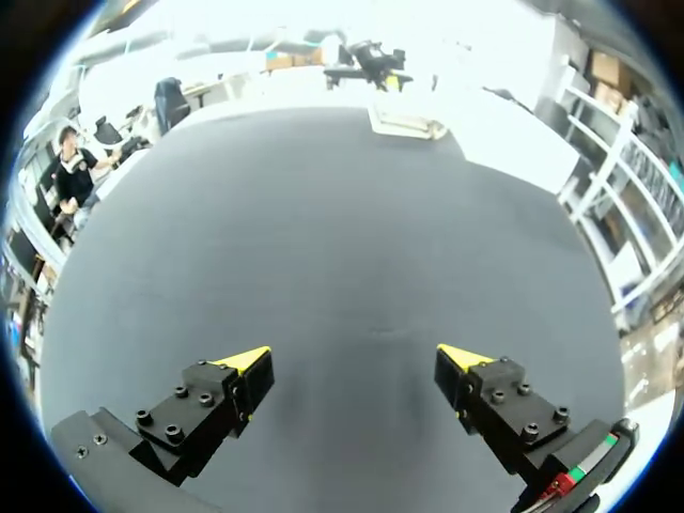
[request] The point at x=371, y=273 — depth (centimetres)?
[reply] 24.1 cm
[request] Please report the distance between the lens and the point at x=429, y=340. (in centimetres)
[reply] 20.2 cm
[request] What is the depth value of the point at x=453, y=243 (centimetres)?
[reply] 27.4 cm
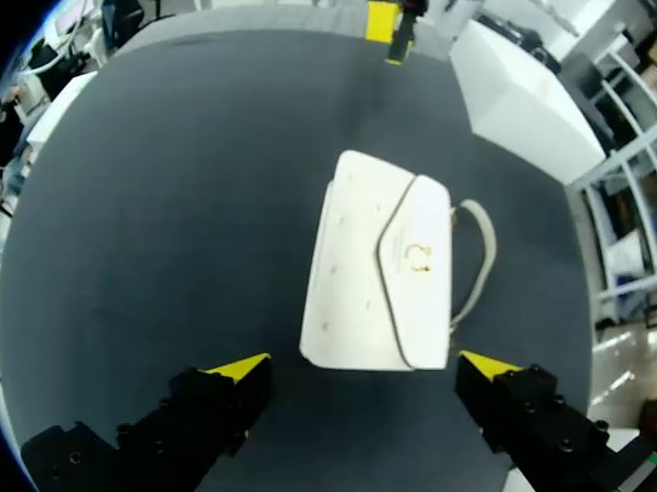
[request] The point at x=520, y=92 — depth (centimetres)?
[reply] 27.6 cm
[request] Please report the distance between the lens and the point at x=566, y=335. (in centimetres)
[reply] 28.1 cm
[request] What is the depth value of the point at x=159, y=268 (centimetres)?
[reply] 24.1 cm
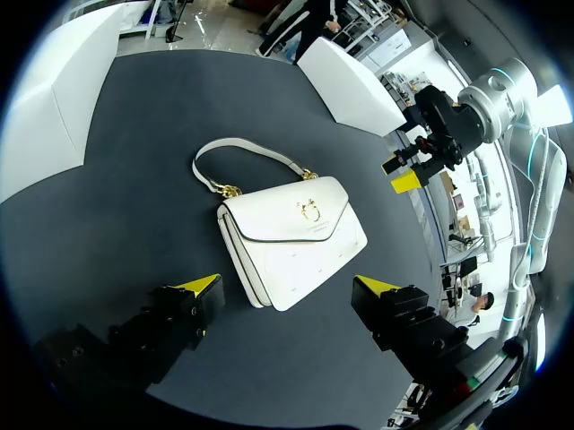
[request] The point at x=246, y=78 — depth (centimetres)?
[reply] 36.8 cm
[request] Please report the distance between the lens and the point at x=341, y=239. (in centimetres)
[reply] 27.1 cm
[request] What is the depth value of the point at x=411, y=230 (centimetres)?
[reply] 59.5 cm
